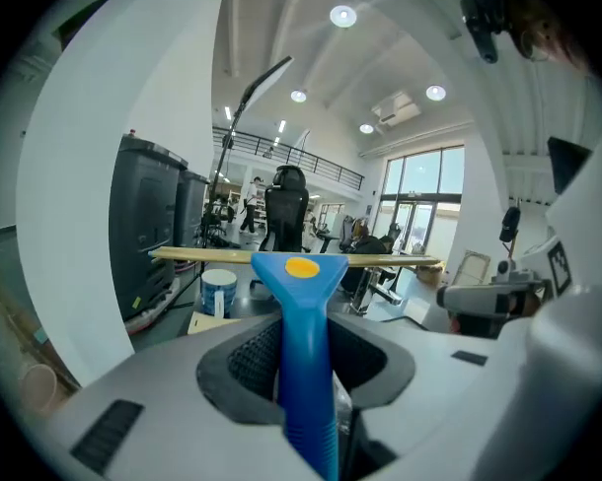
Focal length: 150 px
1. Next: point x=322, y=106 or the handle at x=306, y=361, which is closer to the camera?
The handle at x=306, y=361 is the nearer one.
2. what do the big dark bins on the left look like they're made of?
Plastic, by the look of it
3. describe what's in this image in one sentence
A fisheye gripper view of a blue-handled tool with a long, thin crosspiece held between dark jaws, in a bright, high-ceilinged room with office chairs, dark bins and large windows.
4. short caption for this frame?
Gripper holding a blue T-shaped tool
5. Say how far point x=319, y=331 is from the point at x=216, y=254. (in meters)
Roughly 0.12 m in a straight line.
